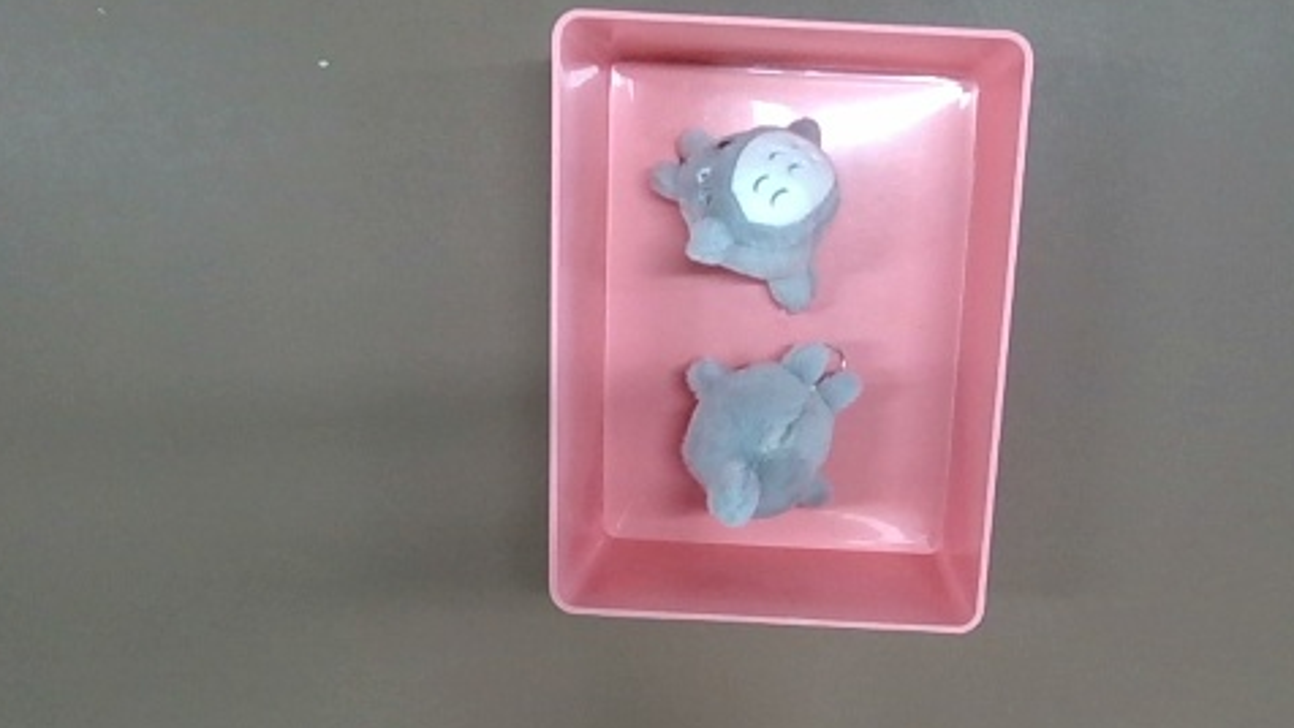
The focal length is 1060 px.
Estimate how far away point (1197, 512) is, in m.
0.671
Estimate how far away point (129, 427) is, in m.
0.669
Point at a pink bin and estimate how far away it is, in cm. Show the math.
Pixel: (585, 316)
Endpoints: (763, 621), (794, 21)
Apparent size = sqrt((794 - 763)^2 + (621 - 21)^2) = 601 px
Real size: about 32.4 cm
Depth = focal length * real size / apparent size = 1060 * 32.4 / 601 = 57.1 cm
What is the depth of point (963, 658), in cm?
69.3
